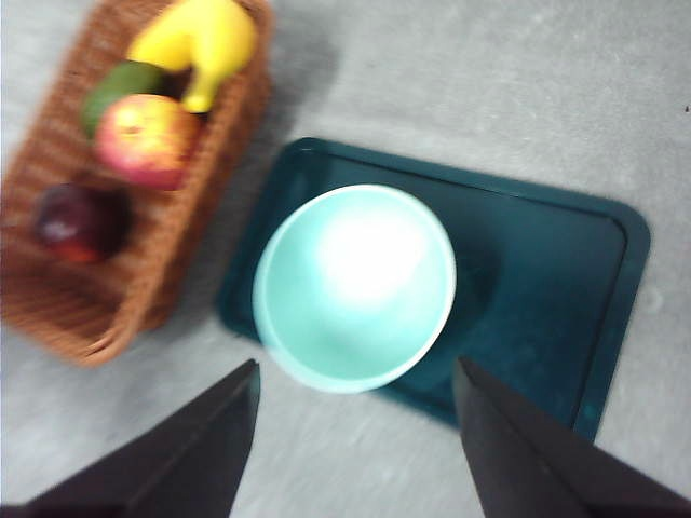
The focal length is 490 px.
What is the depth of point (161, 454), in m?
0.079
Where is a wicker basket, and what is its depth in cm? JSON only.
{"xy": [163, 271], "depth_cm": 32.9}
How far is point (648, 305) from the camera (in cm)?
28.5
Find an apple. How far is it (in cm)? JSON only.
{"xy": [146, 141], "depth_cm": 34.7}
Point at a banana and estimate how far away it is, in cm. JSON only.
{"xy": [200, 44], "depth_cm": 31.9}
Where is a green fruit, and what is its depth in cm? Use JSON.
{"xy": [122, 85], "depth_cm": 37.8}
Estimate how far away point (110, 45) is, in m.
0.435
